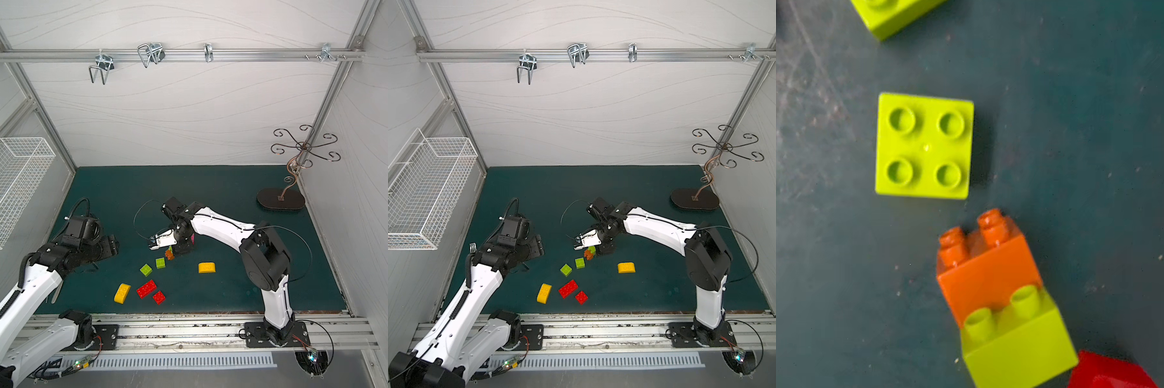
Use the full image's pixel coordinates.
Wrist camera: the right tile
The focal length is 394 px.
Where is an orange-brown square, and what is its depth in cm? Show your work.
Pixel: (987, 270)
Edge pixels: (940, 285), (1028, 244)
Size in the image = √((1028 − 940)² + (285 − 244)²) = 97 px
True size ≈ 3.2 cm
Depth = focal length × true size ÷ size in the image = 394 × 3.2 ÷ 97 = 13.0 cm
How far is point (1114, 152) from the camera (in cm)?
17.2
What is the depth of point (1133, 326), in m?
0.18
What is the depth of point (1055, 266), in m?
0.17
